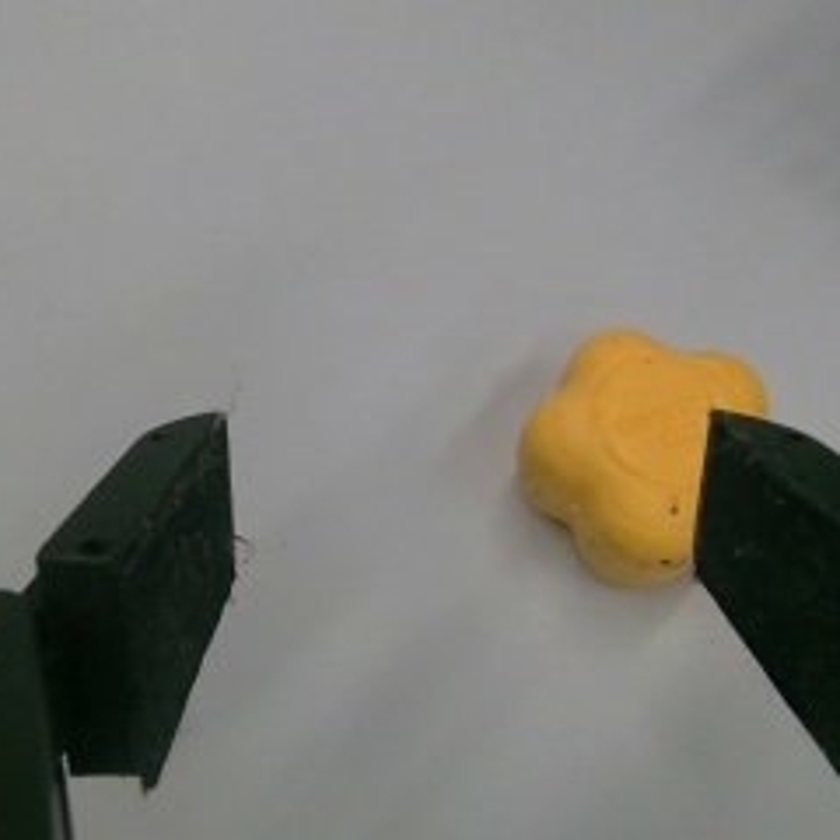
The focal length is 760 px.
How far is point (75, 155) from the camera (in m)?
0.279
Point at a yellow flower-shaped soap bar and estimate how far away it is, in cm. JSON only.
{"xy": [617, 428], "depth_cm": 17.7}
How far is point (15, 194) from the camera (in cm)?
26.8
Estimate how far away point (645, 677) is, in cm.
18.1
